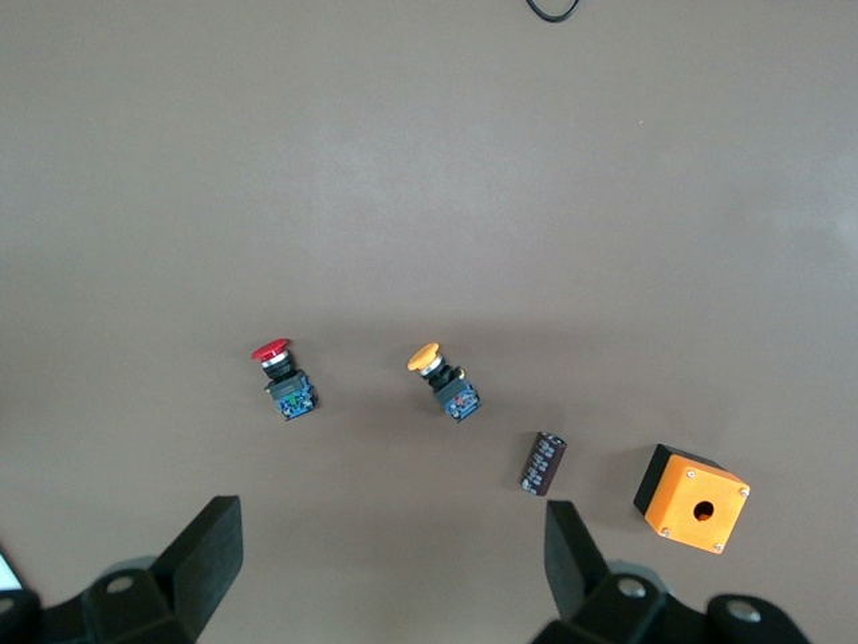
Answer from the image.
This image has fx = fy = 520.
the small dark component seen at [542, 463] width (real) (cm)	3.3
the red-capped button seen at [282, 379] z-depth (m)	0.527
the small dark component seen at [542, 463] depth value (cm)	54.4
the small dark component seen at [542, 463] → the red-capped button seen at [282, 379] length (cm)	28.3
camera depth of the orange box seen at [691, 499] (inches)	20.2
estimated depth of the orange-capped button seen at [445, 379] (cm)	52.7
